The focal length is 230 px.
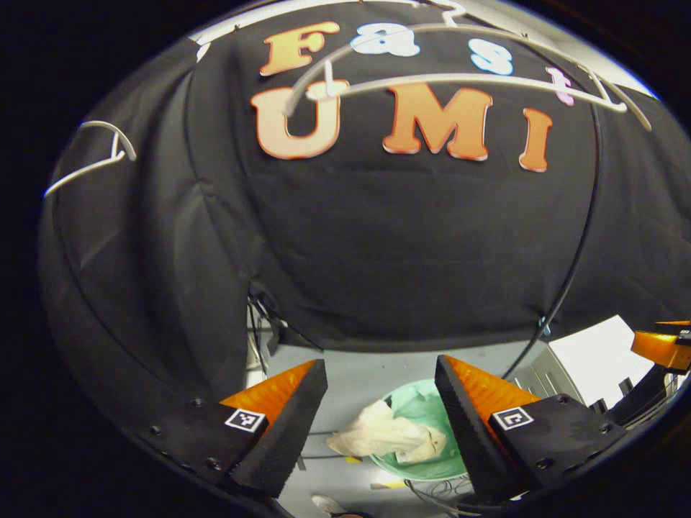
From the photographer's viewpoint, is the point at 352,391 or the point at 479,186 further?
the point at 352,391

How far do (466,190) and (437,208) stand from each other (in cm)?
10.9

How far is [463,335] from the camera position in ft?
3.002

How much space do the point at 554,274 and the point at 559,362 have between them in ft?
1.911

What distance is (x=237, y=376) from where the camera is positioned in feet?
2.643

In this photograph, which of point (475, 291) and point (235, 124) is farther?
point (475, 291)

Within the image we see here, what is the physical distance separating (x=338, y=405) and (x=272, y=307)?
0.559m

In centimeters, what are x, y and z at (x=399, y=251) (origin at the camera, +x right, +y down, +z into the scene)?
(16.7, -2.7, 70.3)

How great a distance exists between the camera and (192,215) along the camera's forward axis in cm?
67.0

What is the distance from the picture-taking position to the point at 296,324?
37.19 inches

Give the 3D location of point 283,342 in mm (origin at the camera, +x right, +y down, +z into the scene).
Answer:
(-347, 504, 1144)

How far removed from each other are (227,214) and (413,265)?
0.696 m

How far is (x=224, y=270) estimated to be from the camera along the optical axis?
81.0 centimetres

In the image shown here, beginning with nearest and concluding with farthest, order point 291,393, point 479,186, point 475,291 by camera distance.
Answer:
point 291,393
point 479,186
point 475,291

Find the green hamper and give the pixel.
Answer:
[422,410]

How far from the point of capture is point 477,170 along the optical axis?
535 mm

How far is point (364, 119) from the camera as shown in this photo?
505 mm

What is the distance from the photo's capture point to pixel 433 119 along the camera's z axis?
471 mm
